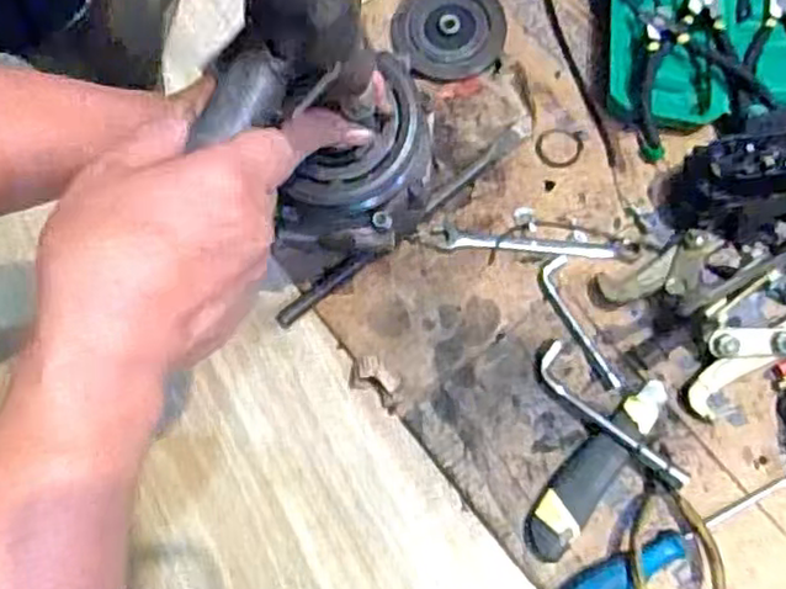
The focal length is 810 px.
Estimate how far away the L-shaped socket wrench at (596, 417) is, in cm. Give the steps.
Edges: (542, 346), (679, 488)
Actual size across the line of sight: about 15.3 cm
Apparent size = sqrt((679 - 542)^2 + (488 - 346)^2) = 197 px
Distance = focal length * actual size / apparent size = 810 * 15.3 / 197 = 62.9 cm
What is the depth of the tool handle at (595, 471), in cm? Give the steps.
Edges: (656, 379), (534, 554)
Actual size across the line of sight: about 16.4 cm
Apparent size = sqrt((656 - 534)^2 + (554 - 379)^2) = 213 px
Distance = focal length * actual size / apparent size = 810 * 16.4 / 213 = 62.4 cm
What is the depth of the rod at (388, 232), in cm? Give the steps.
Edges: (276, 318), (532, 124)
Actual size across the line of sight: about 28.0 cm
Apparent size = sqrt((532 - 276)^2 + (318 - 124)^2) = 321 px
Distance = focal length * actual size / apparent size = 810 * 28.0 / 321 = 70.7 cm
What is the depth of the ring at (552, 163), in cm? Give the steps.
Edges: (534, 147), (584, 147)
Actual size across the line of sight: about 4.5 cm
Apparent size = 584 - 534 = 50 px
Distance = focal length * actual size / apparent size = 810 * 4.5 / 50 = 72.9 cm
